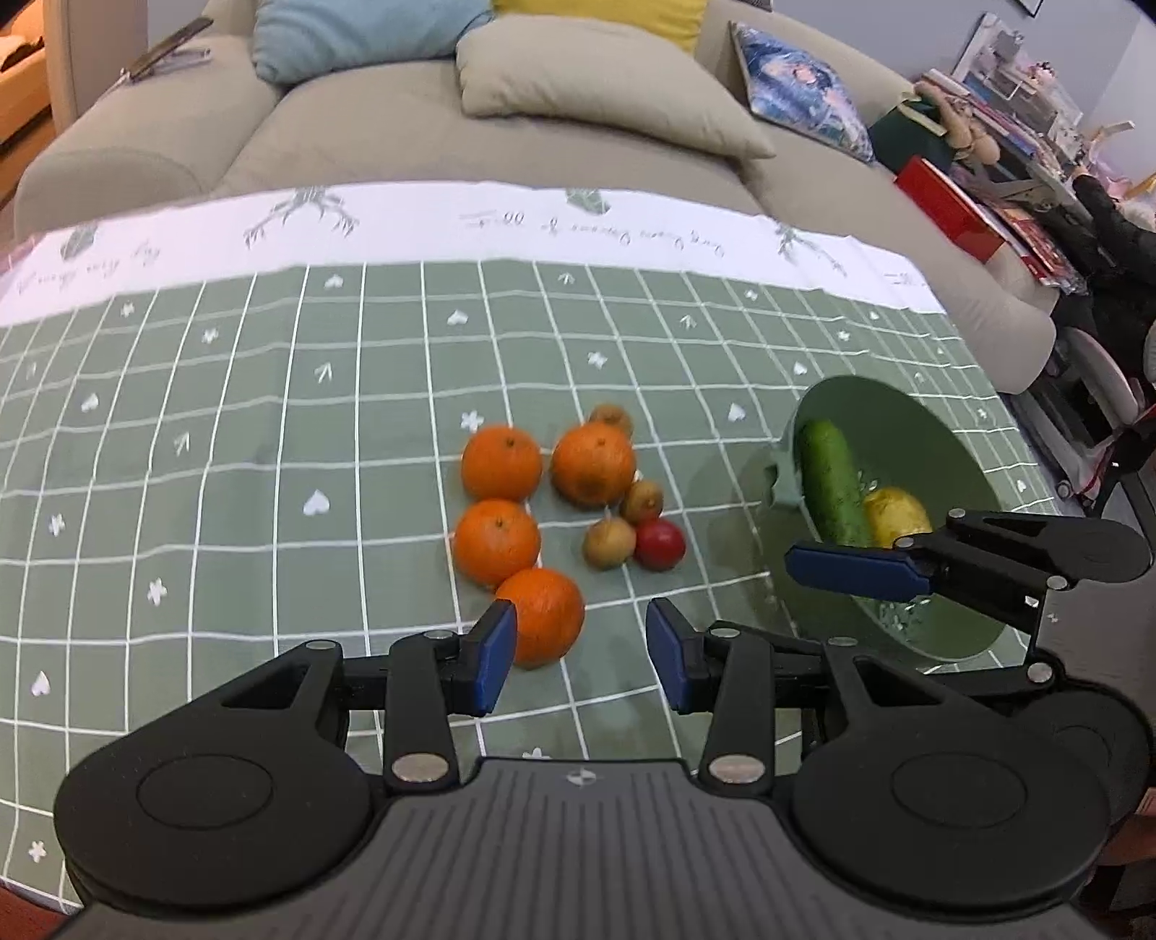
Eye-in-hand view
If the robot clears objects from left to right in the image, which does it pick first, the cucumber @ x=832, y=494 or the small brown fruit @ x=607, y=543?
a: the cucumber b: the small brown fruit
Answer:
b
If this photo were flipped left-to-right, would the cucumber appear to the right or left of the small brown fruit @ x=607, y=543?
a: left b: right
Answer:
a
